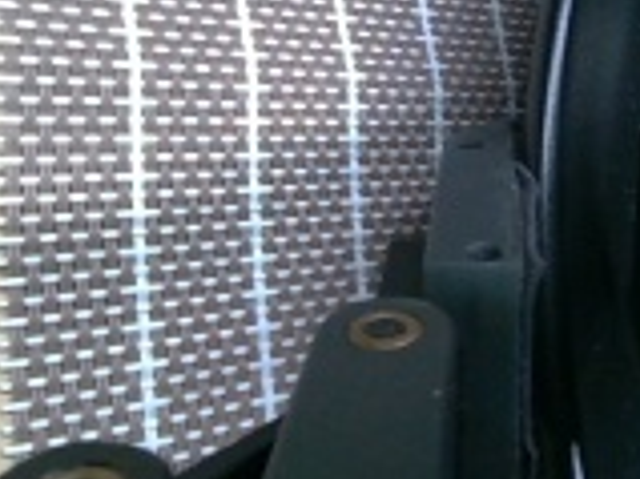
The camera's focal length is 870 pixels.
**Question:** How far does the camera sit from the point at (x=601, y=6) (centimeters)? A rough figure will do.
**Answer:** 12 centimeters.

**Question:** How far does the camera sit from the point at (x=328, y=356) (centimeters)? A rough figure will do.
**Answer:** 7 centimeters.

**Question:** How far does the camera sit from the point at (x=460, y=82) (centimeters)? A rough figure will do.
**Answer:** 12 centimeters.

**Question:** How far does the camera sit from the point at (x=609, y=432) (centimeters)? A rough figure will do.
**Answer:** 9 centimeters.

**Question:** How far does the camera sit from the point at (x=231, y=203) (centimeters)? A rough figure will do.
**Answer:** 11 centimeters.

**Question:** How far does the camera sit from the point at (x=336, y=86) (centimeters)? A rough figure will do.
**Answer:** 11 centimeters.

